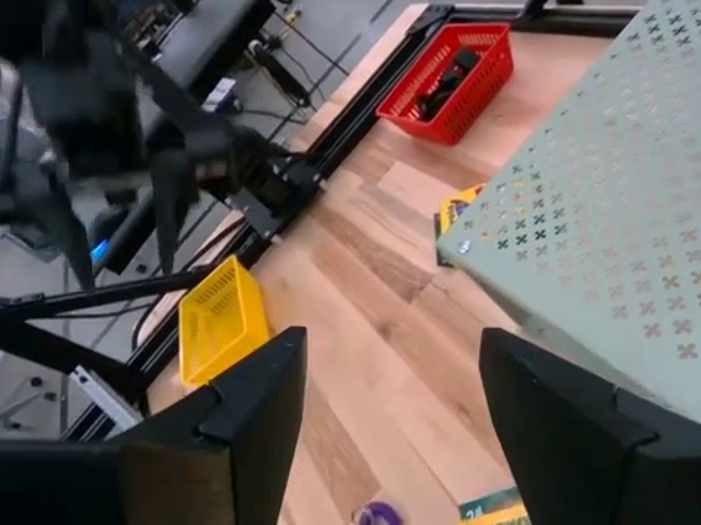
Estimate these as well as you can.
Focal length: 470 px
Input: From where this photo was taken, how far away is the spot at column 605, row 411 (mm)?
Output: 66 millimeters.
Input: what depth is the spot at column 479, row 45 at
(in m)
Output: 0.587 meters.
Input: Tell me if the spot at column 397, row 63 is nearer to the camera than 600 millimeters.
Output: No.
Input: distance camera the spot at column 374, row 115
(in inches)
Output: 28.0 inches.
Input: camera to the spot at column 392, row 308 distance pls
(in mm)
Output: 504 millimeters.
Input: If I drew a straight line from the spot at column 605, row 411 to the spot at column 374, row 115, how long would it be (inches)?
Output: 27.1 inches.
